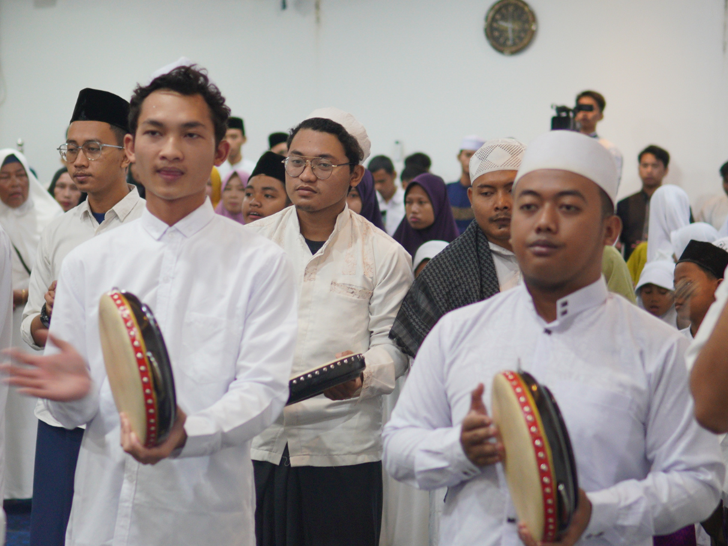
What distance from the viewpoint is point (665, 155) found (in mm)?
9107

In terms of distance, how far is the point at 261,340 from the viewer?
222cm

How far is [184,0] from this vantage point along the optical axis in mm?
11003

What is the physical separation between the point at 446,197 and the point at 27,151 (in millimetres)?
7470

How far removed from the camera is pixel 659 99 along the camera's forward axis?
950 centimetres

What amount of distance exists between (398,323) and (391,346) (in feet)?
0.29

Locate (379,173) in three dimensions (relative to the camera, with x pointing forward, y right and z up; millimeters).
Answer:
(9179, 131, 865)

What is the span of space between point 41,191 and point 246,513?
4280 mm

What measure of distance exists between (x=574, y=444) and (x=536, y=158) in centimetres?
55

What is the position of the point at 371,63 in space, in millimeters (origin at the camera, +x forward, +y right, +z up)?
(10400, 73, 2064)

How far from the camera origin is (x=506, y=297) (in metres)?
2.15

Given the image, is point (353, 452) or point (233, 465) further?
point (353, 452)

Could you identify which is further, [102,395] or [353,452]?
[353,452]

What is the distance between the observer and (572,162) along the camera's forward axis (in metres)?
2.05

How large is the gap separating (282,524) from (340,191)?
39.2 inches

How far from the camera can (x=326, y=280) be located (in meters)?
3.10

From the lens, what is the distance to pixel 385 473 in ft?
15.0

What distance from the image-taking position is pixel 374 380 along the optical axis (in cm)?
284

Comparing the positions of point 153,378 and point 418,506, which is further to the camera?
point 418,506

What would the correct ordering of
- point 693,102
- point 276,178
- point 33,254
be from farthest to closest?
point 693,102 > point 33,254 > point 276,178

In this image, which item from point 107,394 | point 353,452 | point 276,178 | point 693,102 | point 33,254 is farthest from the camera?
point 693,102

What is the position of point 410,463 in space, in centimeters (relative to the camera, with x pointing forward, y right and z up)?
(199, 9, -35)

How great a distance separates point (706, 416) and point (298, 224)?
1676 mm
